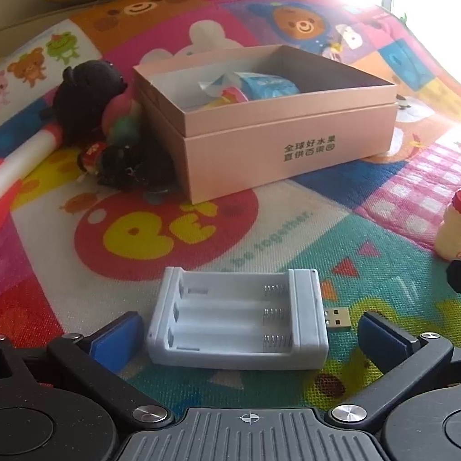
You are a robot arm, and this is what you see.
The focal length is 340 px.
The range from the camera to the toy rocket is 24cm.
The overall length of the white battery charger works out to 7cm.
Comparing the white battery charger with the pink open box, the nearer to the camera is the white battery charger.
